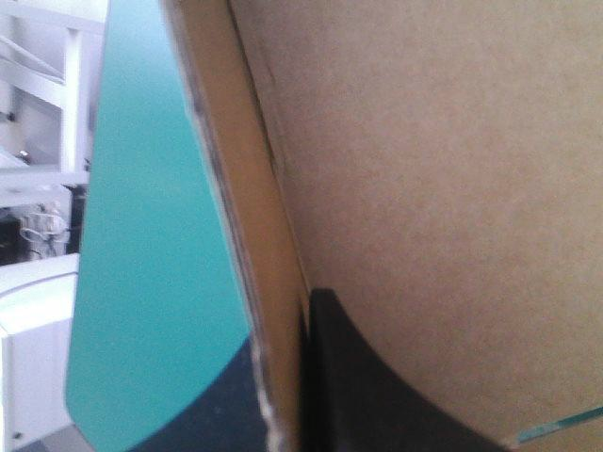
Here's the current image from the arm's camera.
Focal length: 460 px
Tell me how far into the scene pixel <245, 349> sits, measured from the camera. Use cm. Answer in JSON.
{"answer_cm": 8.8}
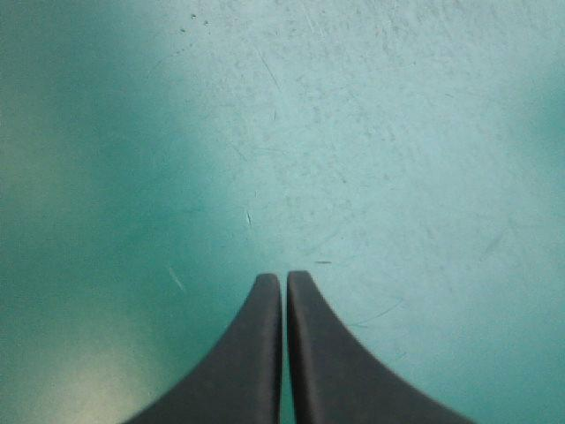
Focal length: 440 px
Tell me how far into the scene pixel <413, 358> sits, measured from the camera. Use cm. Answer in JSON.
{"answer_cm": 24.4}
